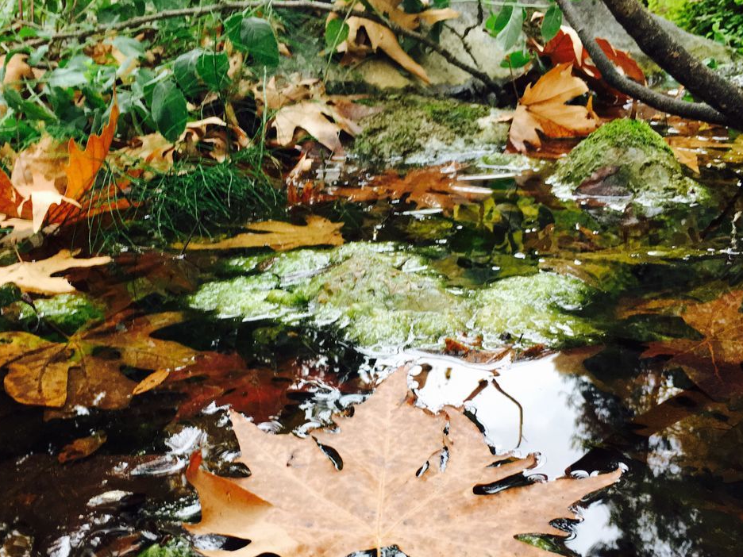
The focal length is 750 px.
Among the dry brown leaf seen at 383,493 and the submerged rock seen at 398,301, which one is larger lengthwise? The submerged rock.
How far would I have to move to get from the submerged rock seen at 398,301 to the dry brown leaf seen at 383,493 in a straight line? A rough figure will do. 23 centimetres.
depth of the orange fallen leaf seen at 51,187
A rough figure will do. 73 centimetres.
